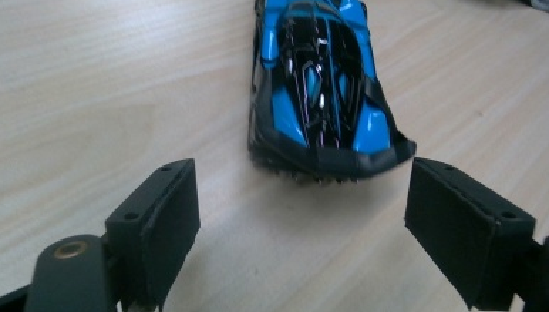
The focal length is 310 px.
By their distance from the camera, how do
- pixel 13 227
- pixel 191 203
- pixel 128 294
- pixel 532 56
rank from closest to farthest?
pixel 128 294 < pixel 191 203 < pixel 13 227 < pixel 532 56

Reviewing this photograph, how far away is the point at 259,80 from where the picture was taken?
14.1 centimetres

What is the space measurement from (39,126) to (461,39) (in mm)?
285

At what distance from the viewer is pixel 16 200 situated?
0.386 feet

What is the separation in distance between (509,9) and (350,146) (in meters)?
0.280

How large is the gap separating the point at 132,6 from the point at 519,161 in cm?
25.3

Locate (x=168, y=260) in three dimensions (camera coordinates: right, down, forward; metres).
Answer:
(-0.024, 0.024, 0.069)

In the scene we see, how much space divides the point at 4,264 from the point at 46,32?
12.0cm

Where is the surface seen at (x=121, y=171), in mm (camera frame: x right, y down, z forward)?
(-66, 7, 132)

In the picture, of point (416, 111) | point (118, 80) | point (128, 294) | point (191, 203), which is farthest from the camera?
point (416, 111)

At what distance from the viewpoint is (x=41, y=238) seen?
0.370ft

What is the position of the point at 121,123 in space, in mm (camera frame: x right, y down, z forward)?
(-72, -15, 144)

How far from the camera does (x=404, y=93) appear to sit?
19.6 cm

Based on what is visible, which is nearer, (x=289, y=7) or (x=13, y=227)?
(x=13, y=227)

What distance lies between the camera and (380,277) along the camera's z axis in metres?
0.133

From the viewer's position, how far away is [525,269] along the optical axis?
62 mm

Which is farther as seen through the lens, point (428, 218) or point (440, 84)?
point (440, 84)

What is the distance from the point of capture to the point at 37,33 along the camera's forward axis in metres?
0.159

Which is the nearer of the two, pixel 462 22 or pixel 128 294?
pixel 128 294

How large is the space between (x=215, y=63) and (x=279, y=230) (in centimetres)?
10.1

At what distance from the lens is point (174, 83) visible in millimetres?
162

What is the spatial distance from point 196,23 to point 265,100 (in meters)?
0.092

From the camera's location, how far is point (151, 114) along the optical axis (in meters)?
0.150
